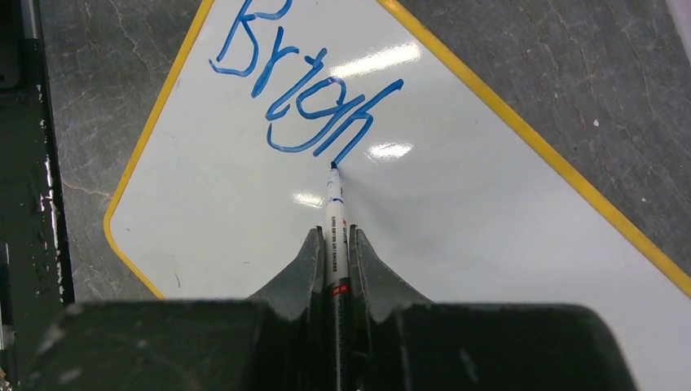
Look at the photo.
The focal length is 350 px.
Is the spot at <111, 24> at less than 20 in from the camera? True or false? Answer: true
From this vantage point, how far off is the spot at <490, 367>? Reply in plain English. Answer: About 1.2 in from the camera.
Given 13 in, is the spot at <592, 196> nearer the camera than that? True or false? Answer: true
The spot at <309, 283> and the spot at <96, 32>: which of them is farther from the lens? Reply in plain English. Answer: It's the spot at <96, 32>.
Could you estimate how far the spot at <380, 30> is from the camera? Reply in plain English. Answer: Roughly 6.3 in from the viewpoint.
